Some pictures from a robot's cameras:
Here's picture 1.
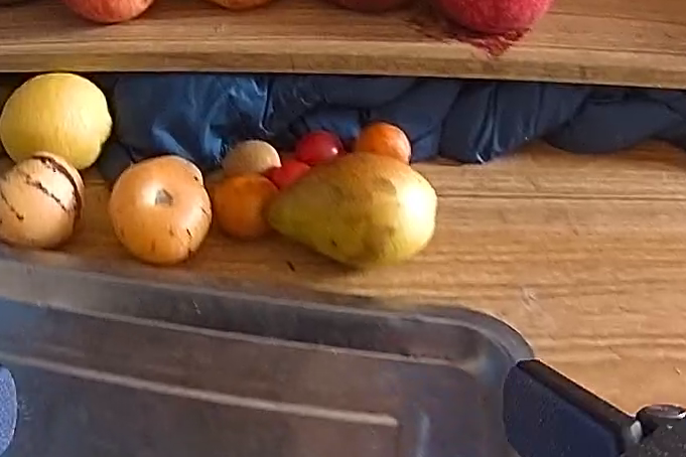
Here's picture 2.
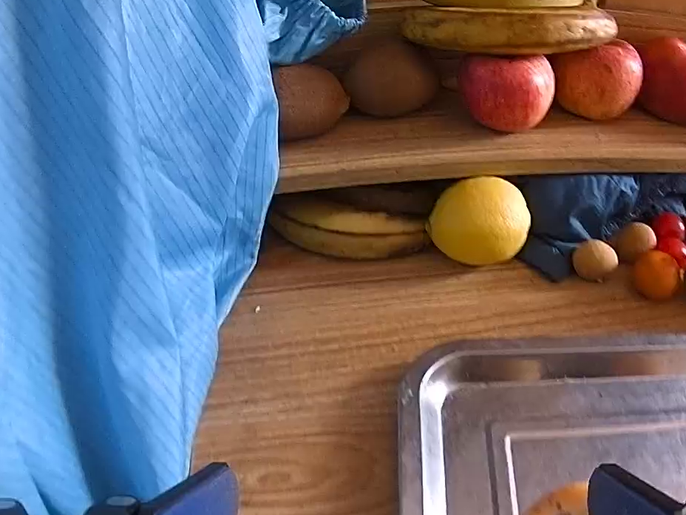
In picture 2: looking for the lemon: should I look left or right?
right
